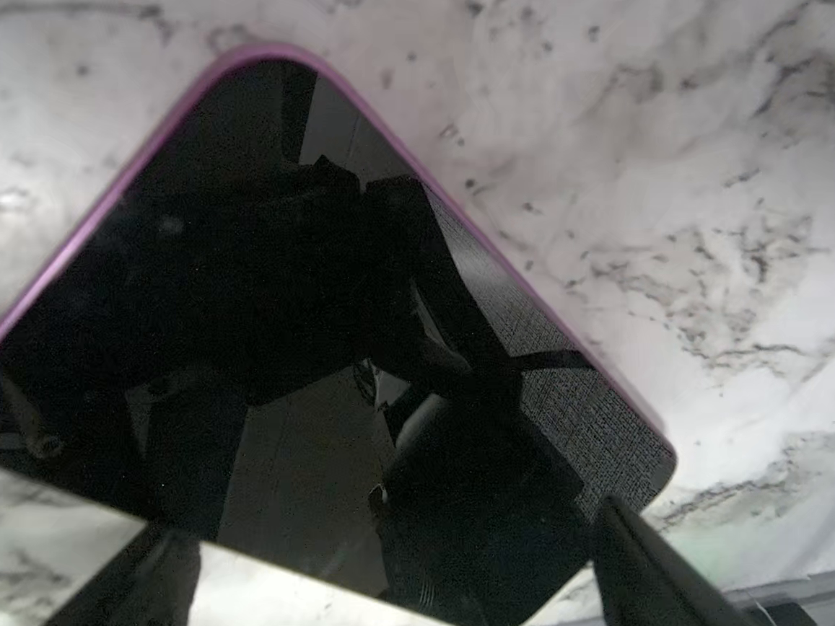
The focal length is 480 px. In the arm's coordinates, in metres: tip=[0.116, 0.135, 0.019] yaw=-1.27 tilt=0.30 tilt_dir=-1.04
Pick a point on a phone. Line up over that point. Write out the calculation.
Phone: at (297, 324)
Going straight down, the gripper lands at: (381, 489)
Error right in the image ≈ -0.015 m
Error up in the image ≈ 0.040 m
Image right, in the arm's axes = (cos(yaw), sin(yaw)) = (cos(-1.27), sin(-1.27)) = (0.296, -0.955)
Image up, in the arm's axes = (-sin(yaw), cos(yaw)) = (0.955, 0.296)
Move = error right × image right + error up × image up = -0.015 × (0.296, -0.955) + 0.040 × (0.955, 0.296) = (0.034, 0.026) m
Target = tip + move = (0.116, 0.135) + (0.034, 0.026) = (0.150, 0.161) m
Distance to move = √(0.034² + 0.026²) = 0.043 m
Lined up before moving (within 0.02 m)? 0.043 ≥ 0.02, so no
